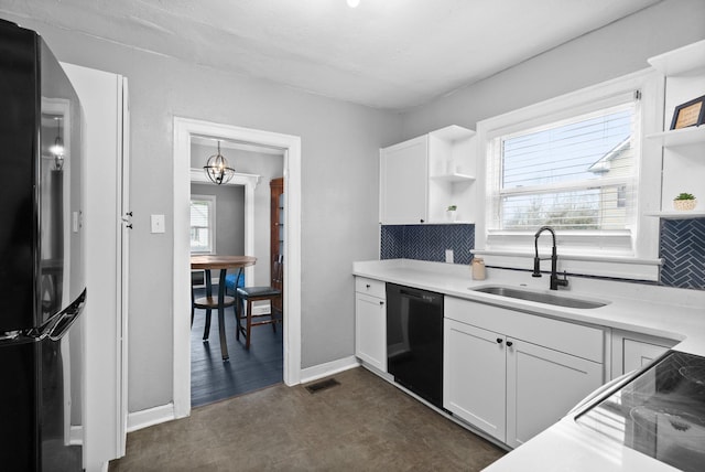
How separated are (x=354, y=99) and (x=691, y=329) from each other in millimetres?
2796

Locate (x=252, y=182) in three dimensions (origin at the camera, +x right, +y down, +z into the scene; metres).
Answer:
(-1.62, -0.87, 5.51)

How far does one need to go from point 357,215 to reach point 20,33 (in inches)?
105

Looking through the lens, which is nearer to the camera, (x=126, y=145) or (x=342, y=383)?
(x=126, y=145)

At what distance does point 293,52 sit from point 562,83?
1.82 meters

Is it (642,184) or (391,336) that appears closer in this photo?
(642,184)

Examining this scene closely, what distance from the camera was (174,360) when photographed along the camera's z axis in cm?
240

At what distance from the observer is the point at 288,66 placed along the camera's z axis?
2535 mm

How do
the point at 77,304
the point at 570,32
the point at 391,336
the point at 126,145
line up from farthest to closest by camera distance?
1. the point at 391,336
2. the point at 570,32
3. the point at 126,145
4. the point at 77,304

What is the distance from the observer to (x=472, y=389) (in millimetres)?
2123

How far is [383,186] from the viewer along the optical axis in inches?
134

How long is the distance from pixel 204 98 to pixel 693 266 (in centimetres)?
318

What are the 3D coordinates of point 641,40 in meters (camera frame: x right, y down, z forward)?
(1.63, -1.10, 1.91)

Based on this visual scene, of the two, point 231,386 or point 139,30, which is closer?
point 139,30

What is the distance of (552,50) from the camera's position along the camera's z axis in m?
2.30

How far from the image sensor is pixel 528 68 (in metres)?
2.45

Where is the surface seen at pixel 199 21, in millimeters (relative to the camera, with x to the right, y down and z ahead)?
(-899, -1262, 1995)

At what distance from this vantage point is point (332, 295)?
315 cm

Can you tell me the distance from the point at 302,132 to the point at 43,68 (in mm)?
2227

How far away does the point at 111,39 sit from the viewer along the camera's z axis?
2.16 m

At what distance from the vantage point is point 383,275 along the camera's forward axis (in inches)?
117

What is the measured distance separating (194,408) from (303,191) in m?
1.88

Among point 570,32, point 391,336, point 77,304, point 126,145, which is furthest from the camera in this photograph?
point 391,336
